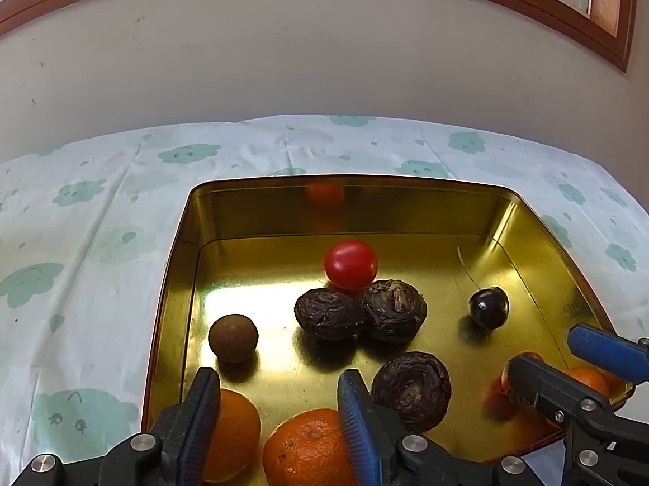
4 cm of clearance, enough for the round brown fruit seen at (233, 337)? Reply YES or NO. YES
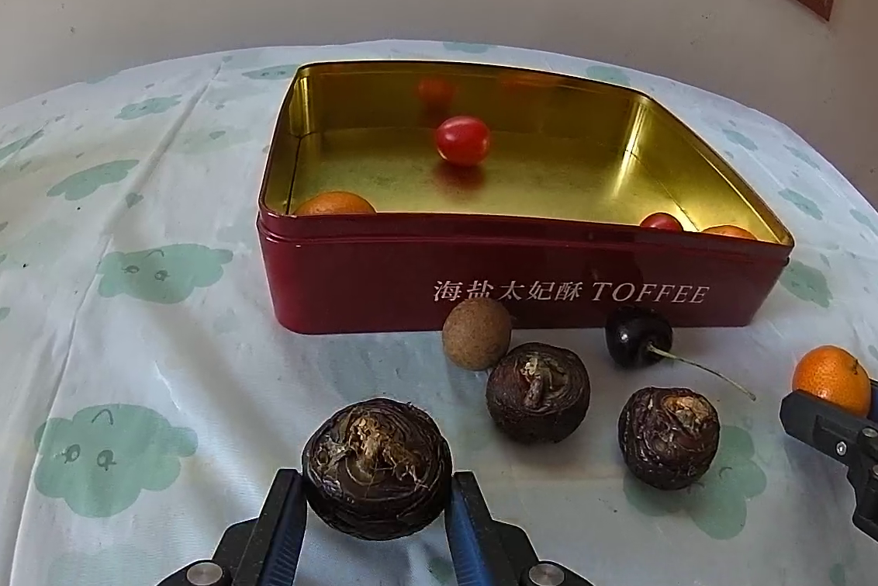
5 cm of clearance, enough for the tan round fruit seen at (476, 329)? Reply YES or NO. YES
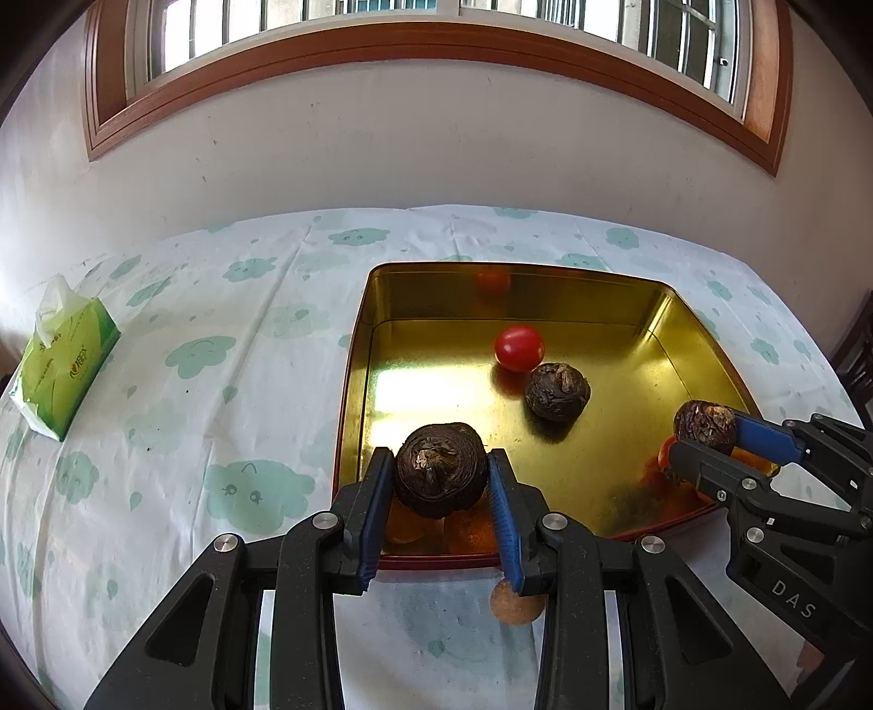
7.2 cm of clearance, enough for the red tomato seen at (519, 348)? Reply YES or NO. YES
